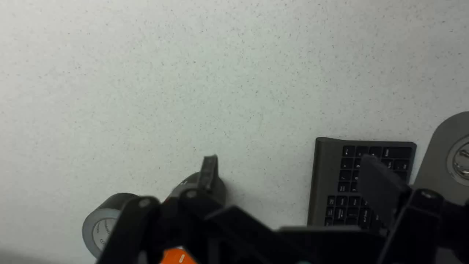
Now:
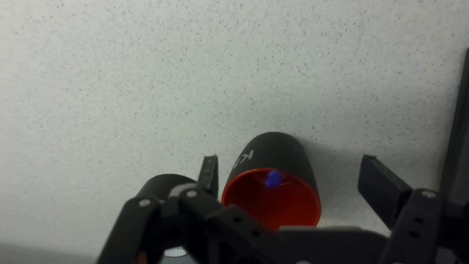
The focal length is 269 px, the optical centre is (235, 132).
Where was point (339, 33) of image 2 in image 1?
[249, 117]
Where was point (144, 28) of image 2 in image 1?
[131, 91]
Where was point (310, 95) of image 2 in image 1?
[231, 150]
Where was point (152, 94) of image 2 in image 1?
[127, 134]
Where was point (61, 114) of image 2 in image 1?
[55, 136]
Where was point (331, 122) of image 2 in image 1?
[243, 170]
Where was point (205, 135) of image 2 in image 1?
[159, 167]
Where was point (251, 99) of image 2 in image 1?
[194, 147]
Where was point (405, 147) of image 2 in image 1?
[287, 193]
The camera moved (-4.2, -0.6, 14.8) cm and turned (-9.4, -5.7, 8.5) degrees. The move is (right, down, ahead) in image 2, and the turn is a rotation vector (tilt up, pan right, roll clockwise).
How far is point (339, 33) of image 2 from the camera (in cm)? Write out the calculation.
In image 1: (249, 117)
Lens distortion: small
Without the rotation = (249, 117) rotated by (9.4, 5.7, -8.5) degrees = (271, 68)
Parallax in x = 271 - 339 = -68 px
Pixels from centre = 271 - 235 = 36 px
Depth = (focal length * move right - pixels from centre * move ahead) / parallax = (269 * (-4.2) - 36 * 14.8) / (-68) = (-1129.8 - 532.8) / (-68) = -1662.6 / (-68) = 24.4 cm
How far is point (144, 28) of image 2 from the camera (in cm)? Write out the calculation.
In image 1: (131, 91)
Lens distortion: small
Without the rotation = (131, 91) rotated by (9.4, 5.7, -8.5) degrees = (150, 61)
Parallax in y = 61 - 28 = 33 px
Pixels from centre = 61 - 132 = -71 px
Depth = (focal length * move down - pixels from centre * move ahead) / parallax = (269 * (-0.6) - (-71) * 14.8) / 33 = (-161.4 - (-1050.8)) / 33 = 889.4 / 33 = 27.0 cm
